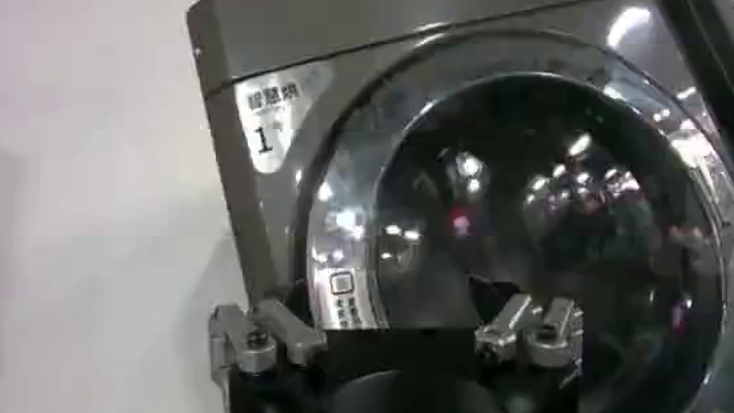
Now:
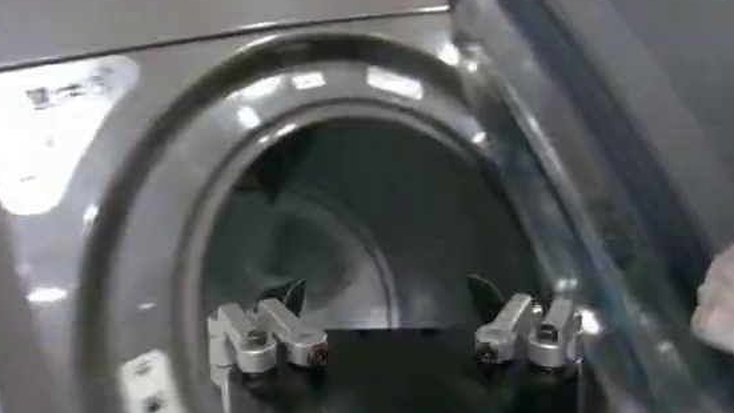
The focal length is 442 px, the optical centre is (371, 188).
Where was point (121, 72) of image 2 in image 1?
[323, 73]
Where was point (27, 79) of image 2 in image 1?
[265, 82]
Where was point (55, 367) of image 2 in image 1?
[280, 276]
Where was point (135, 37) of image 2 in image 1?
[333, 45]
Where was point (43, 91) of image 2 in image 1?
[275, 89]
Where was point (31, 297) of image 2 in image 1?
[267, 229]
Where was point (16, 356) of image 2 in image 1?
[259, 265]
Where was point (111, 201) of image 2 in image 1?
[315, 168]
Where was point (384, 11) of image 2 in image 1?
[541, 0]
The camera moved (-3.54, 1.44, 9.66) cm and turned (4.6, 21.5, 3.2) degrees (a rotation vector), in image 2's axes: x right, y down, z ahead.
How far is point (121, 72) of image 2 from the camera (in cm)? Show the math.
Same point in image 1: (323, 73)
Lens distortion: small
Corrected for the turn = (323, 73) rotated by (-4.6, -21.5, -3.2) degrees = (135, 107)
Shift in y = 107 - 72 = 35 px
Pixels from centre = 107 - 188 = -81 px
Depth = (focal length · move down - pixels from centre · move ahead) / shift = (442 · 1.44 - (-81) · 9.66) / 35 = (636.48 - (-782.46)) / 35 = 1418.94 / 35 = 40.5 cm
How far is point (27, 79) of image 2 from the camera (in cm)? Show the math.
Same point in image 1: (265, 82)
Lens distortion: small
Corrected for the turn = (265, 82) rotated by (-4.6, -21.5, -3.2) degrees = (59, 115)
Shift in y = 115 - 79 = 36 px
Pixels from centre = 115 - 188 = -73 px
Depth = (focal length · move down - pixels from centre · move ahead) / shift = (442 · 1.44 - (-73) · 9.66) / 36 = (636.48 - (-705.18)) / 36 = 1341.66 / 36 = 37.3 cm
